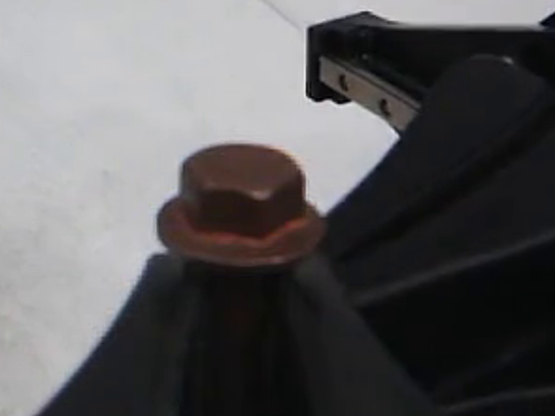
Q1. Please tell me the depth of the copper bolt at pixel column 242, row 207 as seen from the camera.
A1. 0.107 meters.

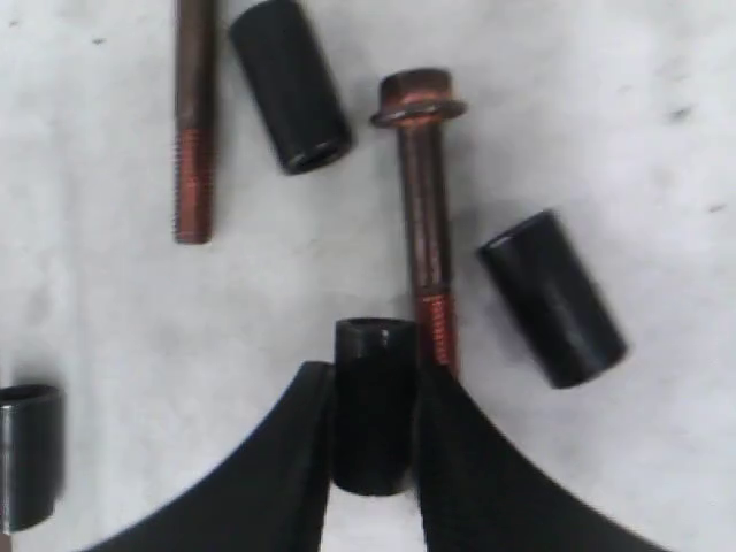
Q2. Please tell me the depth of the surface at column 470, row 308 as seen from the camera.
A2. 0.135 meters.

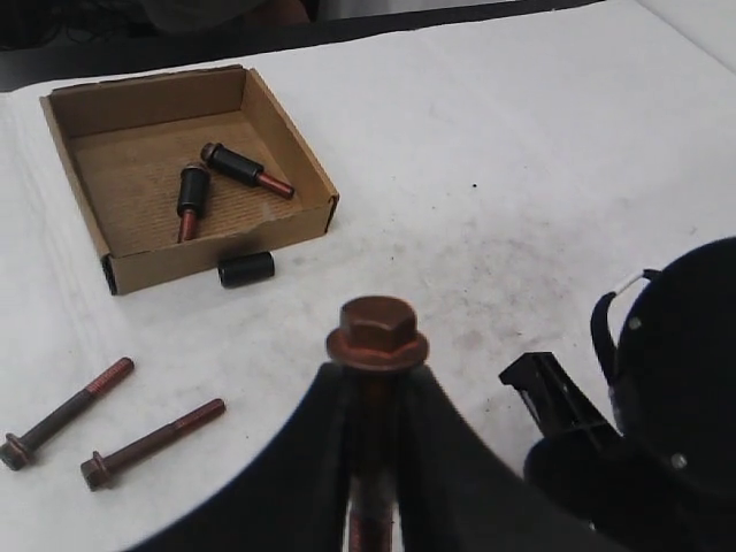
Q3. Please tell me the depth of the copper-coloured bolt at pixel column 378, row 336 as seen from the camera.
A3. 0.107 meters.

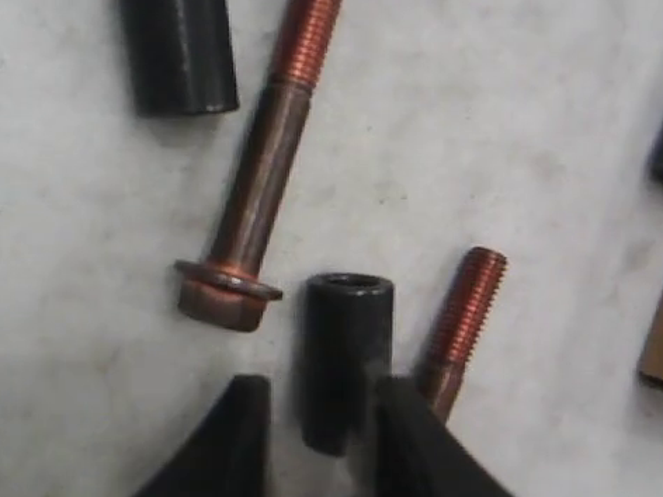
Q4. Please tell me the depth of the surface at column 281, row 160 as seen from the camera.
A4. 0.127 meters.

